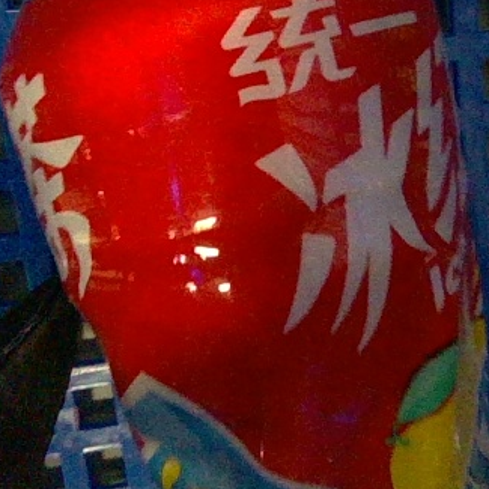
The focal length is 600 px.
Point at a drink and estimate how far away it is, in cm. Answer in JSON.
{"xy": [244, 214], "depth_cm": 6.4}
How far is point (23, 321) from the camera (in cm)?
8.3
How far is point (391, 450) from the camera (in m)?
0.073
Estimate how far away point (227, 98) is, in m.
0.063
